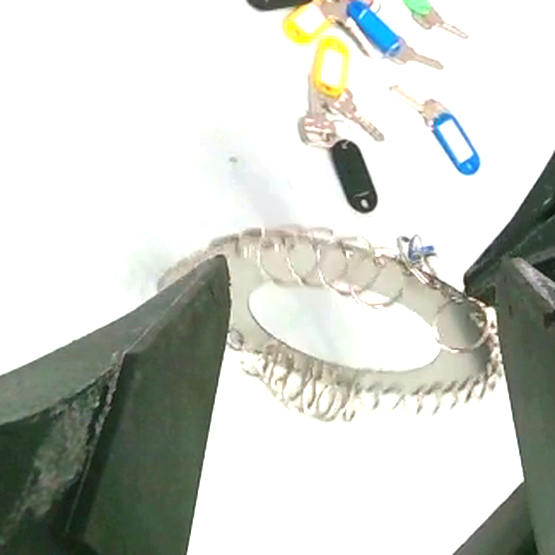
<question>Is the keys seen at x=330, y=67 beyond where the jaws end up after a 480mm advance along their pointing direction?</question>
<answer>no</answer>
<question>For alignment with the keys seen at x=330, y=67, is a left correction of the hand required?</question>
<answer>yes</answer>
